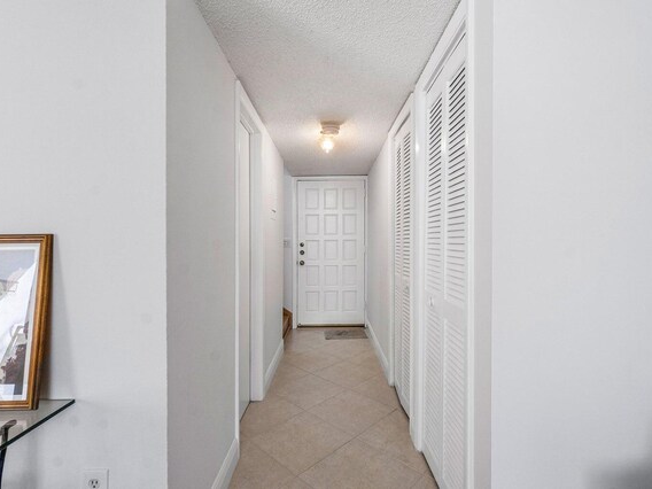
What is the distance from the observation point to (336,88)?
2.14 m

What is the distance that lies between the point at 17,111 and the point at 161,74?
500 mm

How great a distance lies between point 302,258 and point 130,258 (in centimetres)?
384

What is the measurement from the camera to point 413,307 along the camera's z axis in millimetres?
2102

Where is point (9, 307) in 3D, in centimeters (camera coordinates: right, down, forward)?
(-102, 20, 110)

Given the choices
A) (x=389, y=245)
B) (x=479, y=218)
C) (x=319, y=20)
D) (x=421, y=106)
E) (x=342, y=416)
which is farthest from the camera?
(x=389, y=245)

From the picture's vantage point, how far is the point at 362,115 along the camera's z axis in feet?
8.58

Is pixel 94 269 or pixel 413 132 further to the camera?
pixel 413 132

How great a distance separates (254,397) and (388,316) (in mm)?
1370

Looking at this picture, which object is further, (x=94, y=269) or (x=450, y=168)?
(x=450, y=168)

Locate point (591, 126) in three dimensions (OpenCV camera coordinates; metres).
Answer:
(0.59, -0.26, 0.72)

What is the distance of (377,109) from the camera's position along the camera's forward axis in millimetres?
2504

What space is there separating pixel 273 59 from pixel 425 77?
0.84 m

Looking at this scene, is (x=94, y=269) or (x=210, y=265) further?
(x=210, y=265)

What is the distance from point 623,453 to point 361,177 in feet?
14.7

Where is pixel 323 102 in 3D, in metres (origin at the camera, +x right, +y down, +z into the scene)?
(-0.02, -1.01, 2.35)

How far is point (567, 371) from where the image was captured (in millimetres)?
790

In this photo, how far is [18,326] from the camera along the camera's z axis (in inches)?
43.0

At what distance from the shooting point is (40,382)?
3.59ft

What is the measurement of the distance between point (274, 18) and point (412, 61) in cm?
78

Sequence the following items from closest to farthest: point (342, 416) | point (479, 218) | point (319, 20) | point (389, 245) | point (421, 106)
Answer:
point (479, 218) → point (319, 20) → point (421, 106) → point (342, 416) → point (389, 245)

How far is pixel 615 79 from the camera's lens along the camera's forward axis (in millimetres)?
664

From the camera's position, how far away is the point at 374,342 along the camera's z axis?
3.98m
